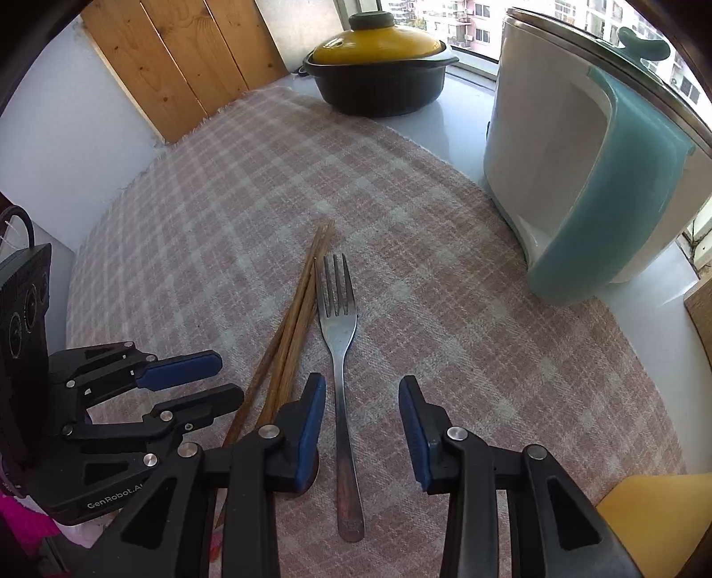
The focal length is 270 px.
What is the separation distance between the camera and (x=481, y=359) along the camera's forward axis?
14.7 cm

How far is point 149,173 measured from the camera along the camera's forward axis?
32.8cm

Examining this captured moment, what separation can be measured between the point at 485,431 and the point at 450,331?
2.48 inches

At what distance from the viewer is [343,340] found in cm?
16.4

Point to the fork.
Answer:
(338, 320)

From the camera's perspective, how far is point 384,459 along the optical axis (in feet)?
0.450

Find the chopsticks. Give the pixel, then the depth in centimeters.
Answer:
(293, 324), 17.1 centimeters

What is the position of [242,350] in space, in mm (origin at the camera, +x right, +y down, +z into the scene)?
(-80, 28, 176)

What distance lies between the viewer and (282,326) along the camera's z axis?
17.5cm

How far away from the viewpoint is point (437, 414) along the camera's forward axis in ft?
0.296

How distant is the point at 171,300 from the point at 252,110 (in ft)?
1.036

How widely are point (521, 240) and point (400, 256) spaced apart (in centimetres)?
8.5

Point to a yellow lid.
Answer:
(378, 58)

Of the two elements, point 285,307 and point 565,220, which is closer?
point 565,220

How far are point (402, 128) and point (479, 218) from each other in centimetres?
13.9

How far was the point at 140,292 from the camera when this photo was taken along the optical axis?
0.728 ft

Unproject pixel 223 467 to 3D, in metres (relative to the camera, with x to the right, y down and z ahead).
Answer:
(-0.041, 0.048, 0.065)

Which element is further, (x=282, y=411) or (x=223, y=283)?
(x=223, y=283)

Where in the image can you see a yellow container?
(645, 511)

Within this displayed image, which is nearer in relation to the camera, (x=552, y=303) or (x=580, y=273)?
(x=580, y=273)

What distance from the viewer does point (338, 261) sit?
186 mm
